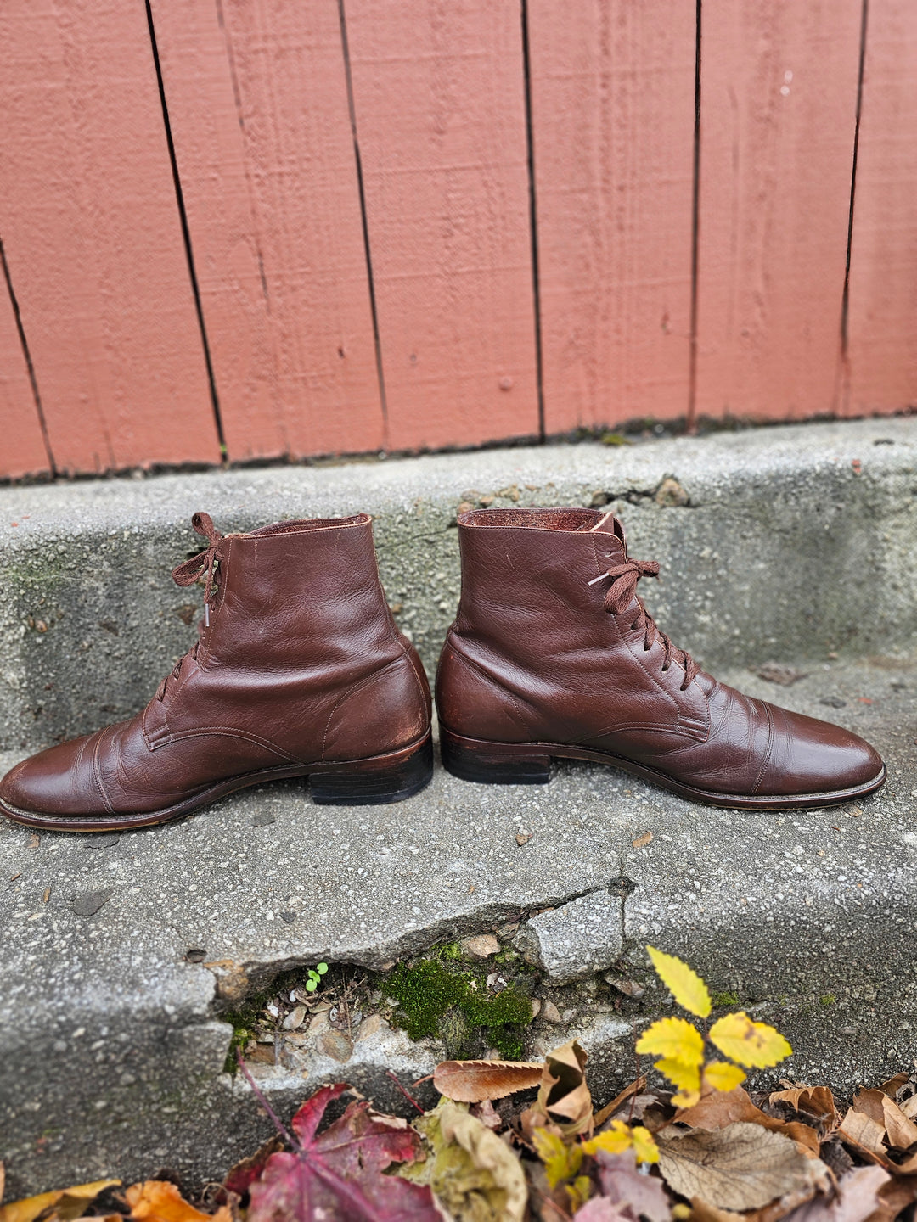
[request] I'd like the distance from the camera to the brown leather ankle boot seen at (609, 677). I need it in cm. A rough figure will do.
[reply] 72 cm.
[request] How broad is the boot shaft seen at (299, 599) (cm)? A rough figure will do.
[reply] 11 cm.
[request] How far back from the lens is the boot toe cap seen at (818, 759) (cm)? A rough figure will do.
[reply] 71 cm.
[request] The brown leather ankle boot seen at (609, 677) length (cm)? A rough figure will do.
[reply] 29 cm.
